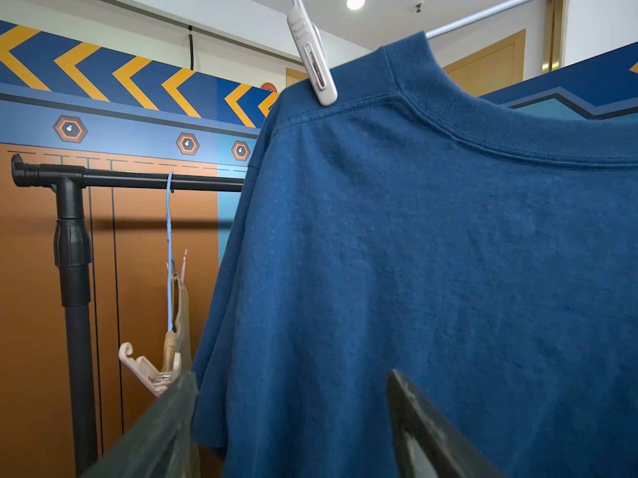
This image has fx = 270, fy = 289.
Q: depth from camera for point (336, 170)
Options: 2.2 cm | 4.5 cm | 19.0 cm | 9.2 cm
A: 19.0 cm
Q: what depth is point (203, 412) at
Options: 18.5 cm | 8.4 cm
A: 18.5 cm
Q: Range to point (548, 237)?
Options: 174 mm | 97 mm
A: 174 mm
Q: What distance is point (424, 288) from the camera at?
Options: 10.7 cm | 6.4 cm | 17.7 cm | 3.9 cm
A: 17.7 cm
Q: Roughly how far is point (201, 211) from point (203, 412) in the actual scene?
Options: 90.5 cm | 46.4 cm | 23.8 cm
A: 46.4 cm
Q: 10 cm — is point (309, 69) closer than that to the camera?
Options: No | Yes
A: No
